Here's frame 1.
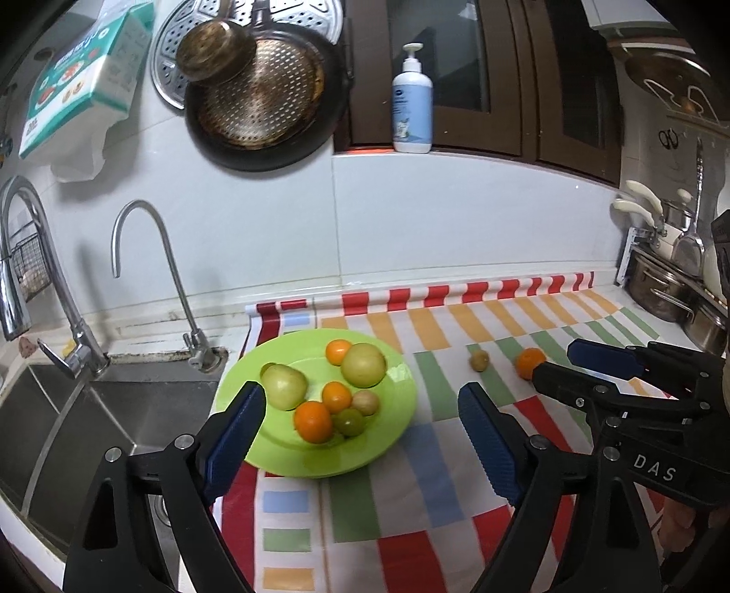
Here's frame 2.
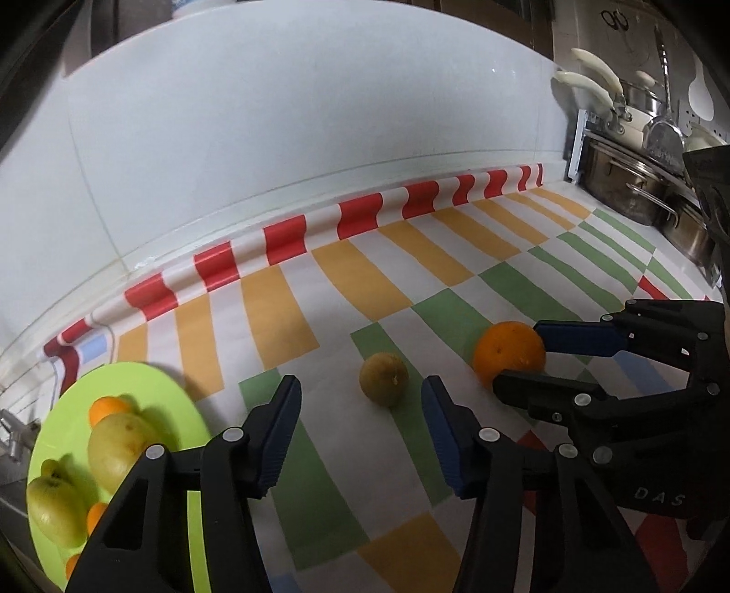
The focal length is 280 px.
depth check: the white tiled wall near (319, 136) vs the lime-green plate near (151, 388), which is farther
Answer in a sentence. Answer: Out of the white tiled wall near (319, 136) and the lime-green plate near (151, 388), the one further from the camera is the white tiled wall.
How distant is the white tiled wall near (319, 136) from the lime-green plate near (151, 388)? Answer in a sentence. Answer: The direct distance between the lime-green plate near (151, 388) and the white tiled wall near (319, 136) works out to 23.8 centimeters.
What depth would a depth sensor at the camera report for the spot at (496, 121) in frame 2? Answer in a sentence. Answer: The spot at (496, 121) in frame 2 lies at roughly 28.4 centimeters from the camera.
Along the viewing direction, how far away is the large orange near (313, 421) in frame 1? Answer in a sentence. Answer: The camera is separated from the large orange near (313, 421) in frame 1 by 22.9 centimeters.
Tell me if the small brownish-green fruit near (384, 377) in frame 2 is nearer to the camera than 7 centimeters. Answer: no
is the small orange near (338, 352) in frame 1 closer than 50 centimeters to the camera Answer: yes
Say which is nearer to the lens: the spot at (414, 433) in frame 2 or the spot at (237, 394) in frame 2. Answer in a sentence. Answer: Of the spot at (414, 433) in frame 2 and the spot at (237, 394) in frame 2, the camera is closer to the spot at (414, 433) in frame 2.
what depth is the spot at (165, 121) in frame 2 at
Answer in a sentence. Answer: The spot at (165, 121) in frame 2 has a depth from the camera of 13.7 centimeters.
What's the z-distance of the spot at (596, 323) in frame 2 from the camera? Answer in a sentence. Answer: The range from the camera to the spot at (596, 323) in frame 2 is 10.8 centimeters.
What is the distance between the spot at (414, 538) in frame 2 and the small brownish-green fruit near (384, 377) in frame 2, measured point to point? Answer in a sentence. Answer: The Euclidean distance from the spot at (414, 538) in frame 2 to the small brownish-green fruit near (384, 377) in frame 2 measures 8.1 centimeters.
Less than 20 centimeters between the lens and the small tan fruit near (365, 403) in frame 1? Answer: no
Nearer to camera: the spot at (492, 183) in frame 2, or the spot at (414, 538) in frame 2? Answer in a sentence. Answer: From the camera's viewpoint, the closer of the spot at (492, 183) in frame 2 and the spot at (414, 538) in frame 2 is the spot at (414, 538) in frame 2.
